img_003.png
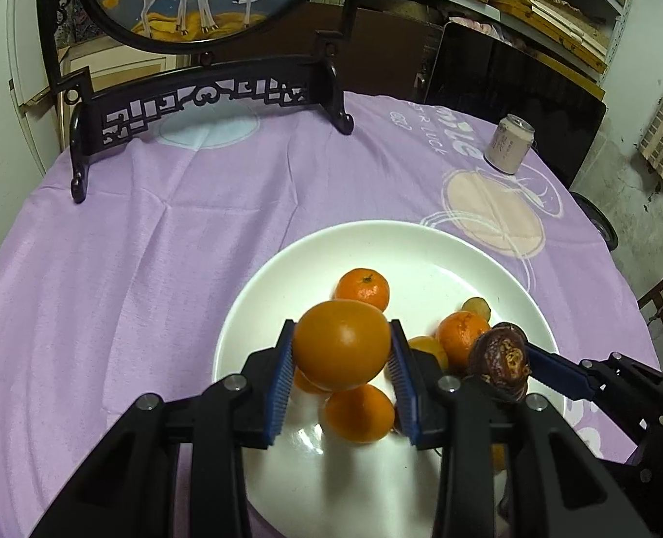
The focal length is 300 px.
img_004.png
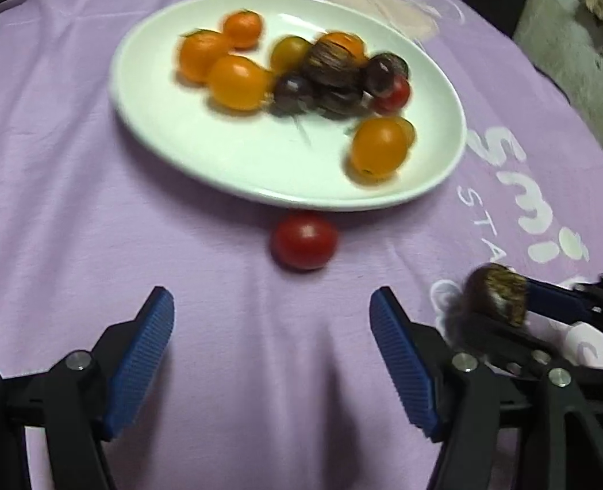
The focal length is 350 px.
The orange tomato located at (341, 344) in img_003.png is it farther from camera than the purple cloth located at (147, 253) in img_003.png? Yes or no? No
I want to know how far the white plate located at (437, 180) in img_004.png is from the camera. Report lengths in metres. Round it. ~0.19 m
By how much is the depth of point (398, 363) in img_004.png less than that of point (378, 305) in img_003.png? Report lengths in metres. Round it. 0.11 m
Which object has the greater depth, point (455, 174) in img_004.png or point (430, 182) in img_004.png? Point (455, 174) in img_004.png
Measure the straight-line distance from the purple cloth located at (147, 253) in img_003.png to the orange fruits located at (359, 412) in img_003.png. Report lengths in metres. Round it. ~0.21 m
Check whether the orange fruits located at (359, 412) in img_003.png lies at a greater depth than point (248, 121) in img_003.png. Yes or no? No
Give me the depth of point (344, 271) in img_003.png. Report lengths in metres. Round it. ~0.23 m
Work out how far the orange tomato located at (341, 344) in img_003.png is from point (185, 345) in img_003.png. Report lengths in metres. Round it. ~0.15 m
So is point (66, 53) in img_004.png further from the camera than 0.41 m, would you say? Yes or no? No
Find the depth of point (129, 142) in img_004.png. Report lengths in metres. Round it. ~0.19 m
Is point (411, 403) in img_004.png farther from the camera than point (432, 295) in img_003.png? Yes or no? No
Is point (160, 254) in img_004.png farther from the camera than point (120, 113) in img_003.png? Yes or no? No
